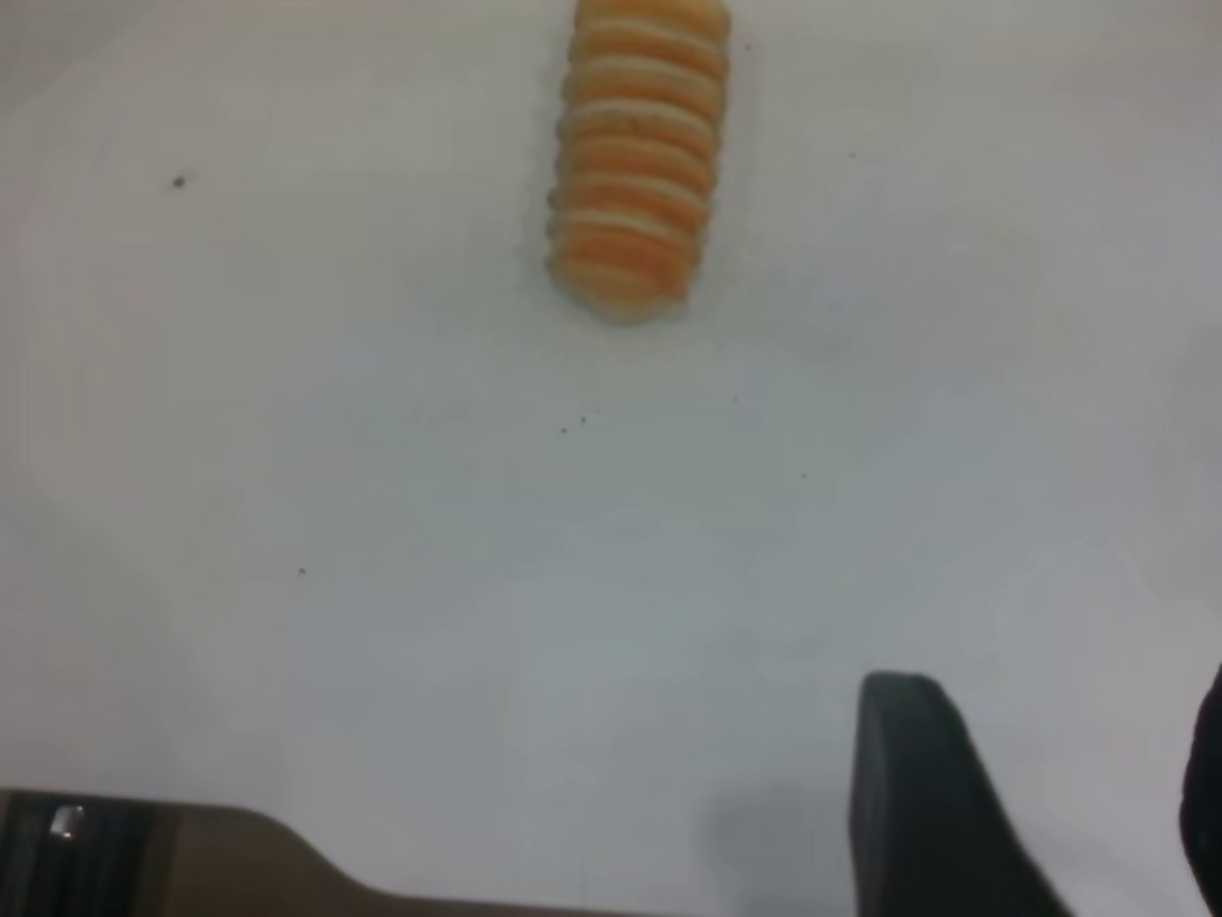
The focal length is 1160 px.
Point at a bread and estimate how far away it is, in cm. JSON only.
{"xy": [640, 163], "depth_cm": 42.7}
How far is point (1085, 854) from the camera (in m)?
0.404
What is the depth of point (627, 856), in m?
0.407
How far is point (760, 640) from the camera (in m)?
0.425
